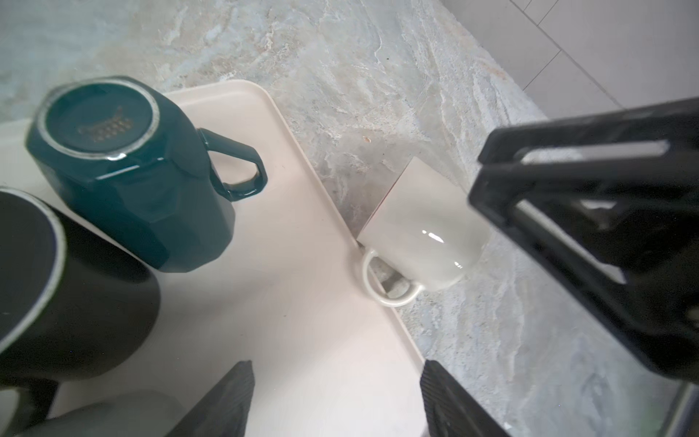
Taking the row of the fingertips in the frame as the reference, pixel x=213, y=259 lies above it.
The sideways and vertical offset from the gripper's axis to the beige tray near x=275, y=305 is 0.053 m to the left and 0.056 m down.
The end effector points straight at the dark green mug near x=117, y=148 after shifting 0.099 m to the left and 0.069 m up.
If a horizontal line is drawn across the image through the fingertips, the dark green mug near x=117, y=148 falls above it.
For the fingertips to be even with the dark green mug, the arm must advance 0.051 m.
